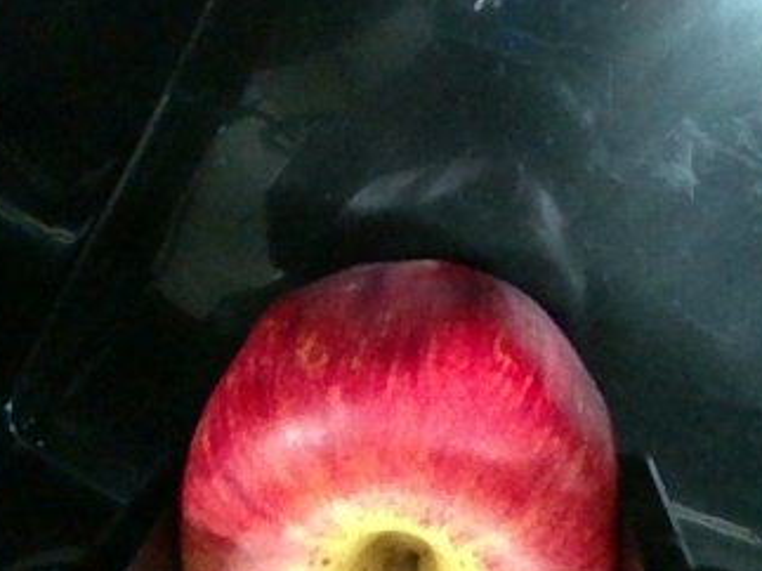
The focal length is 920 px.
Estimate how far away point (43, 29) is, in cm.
12.4
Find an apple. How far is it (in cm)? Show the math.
Location: (399, 480)
Opposite edges: (182, 497), (614, 497)
Span in the image = 614 - 182 = 432 px
Actual span ≈ 6.3 cm
Distance = focal length × actual span / span in the image = 920 × 6.3 / 432 = 13.4 cm
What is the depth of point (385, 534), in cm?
13.1
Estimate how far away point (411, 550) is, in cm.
13.3
